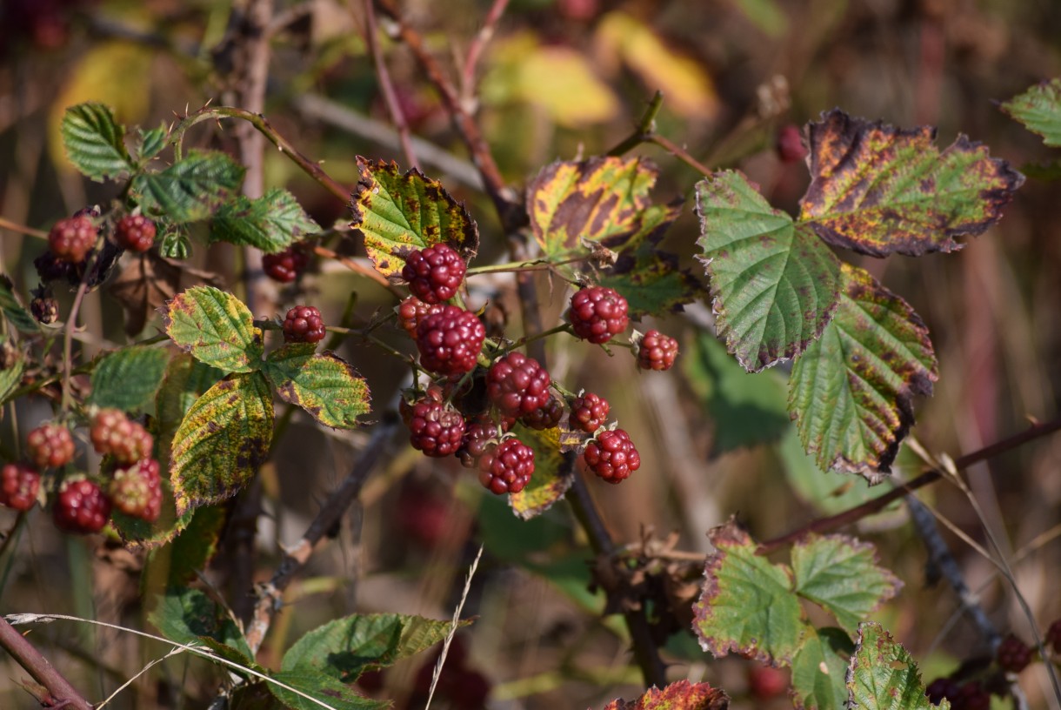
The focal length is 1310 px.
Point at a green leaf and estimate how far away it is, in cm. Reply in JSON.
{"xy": [900, 187], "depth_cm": 29.7}
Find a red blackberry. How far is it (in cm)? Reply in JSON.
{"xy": [450, 341], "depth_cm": 24.6}
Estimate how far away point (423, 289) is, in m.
0.259
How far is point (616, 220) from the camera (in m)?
0.310
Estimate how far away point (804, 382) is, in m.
0.292
